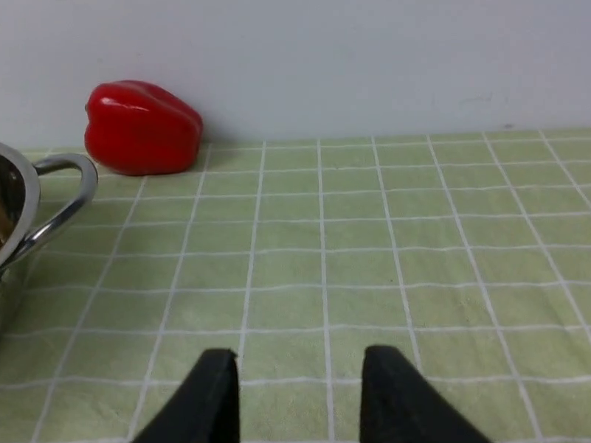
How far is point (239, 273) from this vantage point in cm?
40.7

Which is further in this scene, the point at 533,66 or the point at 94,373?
the point at 533,66

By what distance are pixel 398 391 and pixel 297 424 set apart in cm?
21.6

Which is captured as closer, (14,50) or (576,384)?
(576,384)

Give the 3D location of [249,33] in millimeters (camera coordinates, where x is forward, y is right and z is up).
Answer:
(519, -36, 146)

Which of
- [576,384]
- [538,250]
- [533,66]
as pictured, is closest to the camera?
[576,384]

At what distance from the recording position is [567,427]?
11.47 inches

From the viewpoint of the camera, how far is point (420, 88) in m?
0.54

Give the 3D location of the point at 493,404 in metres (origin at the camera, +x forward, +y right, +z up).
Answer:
(0.304, 0.089, -0.082)

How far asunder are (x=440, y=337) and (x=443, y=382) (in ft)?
0.10

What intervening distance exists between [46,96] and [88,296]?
23.8 centimetres

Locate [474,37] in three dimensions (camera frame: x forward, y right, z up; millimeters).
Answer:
(513, 135, 139)

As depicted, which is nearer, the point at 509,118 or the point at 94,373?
the point at 94,373

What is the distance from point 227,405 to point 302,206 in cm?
37.5

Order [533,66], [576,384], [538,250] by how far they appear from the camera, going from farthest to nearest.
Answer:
[533,66] → [538,250] → [576,384]

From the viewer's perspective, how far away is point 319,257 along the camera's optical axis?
414 millimetres

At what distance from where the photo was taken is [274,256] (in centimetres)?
41.9

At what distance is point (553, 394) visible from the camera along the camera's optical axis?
0.31 m

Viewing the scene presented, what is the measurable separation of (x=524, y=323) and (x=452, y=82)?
0.25 meters

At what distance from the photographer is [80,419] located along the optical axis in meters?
0.32

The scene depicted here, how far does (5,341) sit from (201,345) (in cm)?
11.1

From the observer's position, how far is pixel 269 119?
56.2 centimetres

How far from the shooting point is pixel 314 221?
0.45 m
